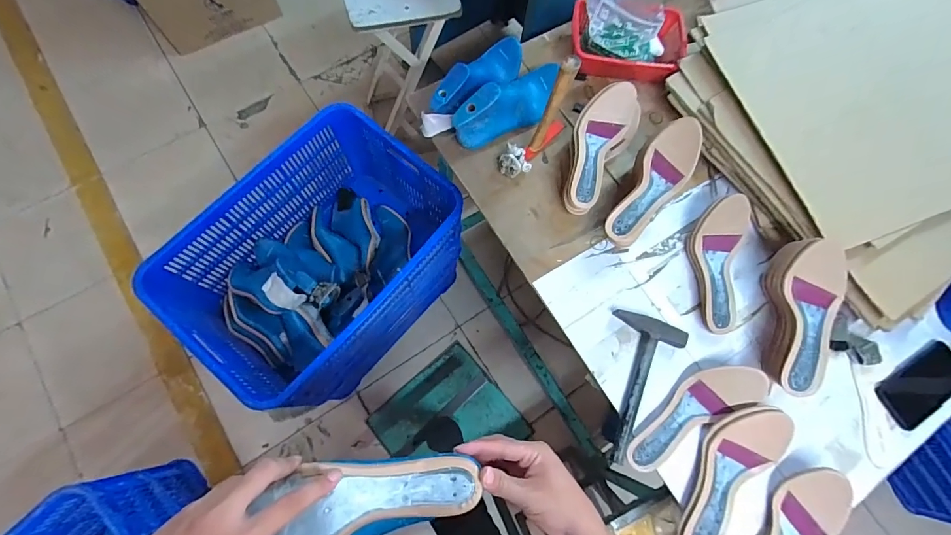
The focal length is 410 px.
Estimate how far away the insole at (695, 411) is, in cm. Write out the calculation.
Edge pixels: (626, 460), (764, 373)
Physical size across the line of sight ≈ 25.1 cm
Apparent size = √((764 - 626)² + (460 - 373)²) = 163 px
Depth = focal length · physical size / apparent size = 410 · 25.1 / 163 = 63.1 cm
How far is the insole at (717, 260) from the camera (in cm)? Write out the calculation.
Edge pixels: (735, 193), (714, 333)
Physical size across the line of sight ≈ 24.3 cm
Apparent size = √((735 - 714)² + (333 - 193)²) = 142 px
Depth = focal length · physical size / apparent size = 410 · 24.3 / 142 = 70.2 cm
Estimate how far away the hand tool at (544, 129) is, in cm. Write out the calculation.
Edge pixels: (580, 61), (503, 175)
Physical size across the line of sight ≈ 22.9 cm
Apparent size = √((580 - 503)² + (175 - 61)²) = 138 px
Depth = focal length · physical size / apparent size = 410 · 22.9 / 138 = 68.0 cm
